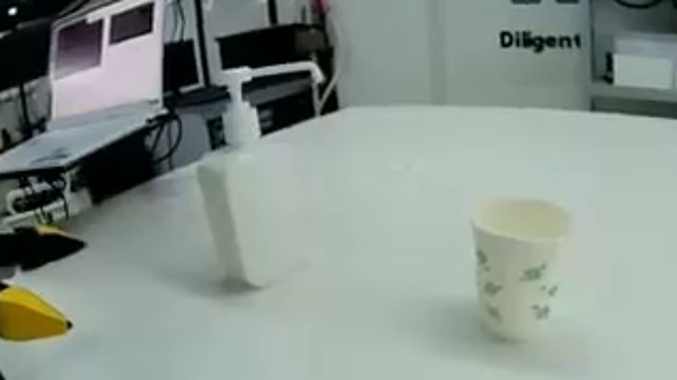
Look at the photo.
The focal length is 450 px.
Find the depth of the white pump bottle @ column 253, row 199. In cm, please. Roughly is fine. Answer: 38 cm.
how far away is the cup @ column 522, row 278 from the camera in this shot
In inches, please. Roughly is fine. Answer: 10 in.
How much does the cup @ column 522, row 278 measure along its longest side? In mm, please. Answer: 95 mm.
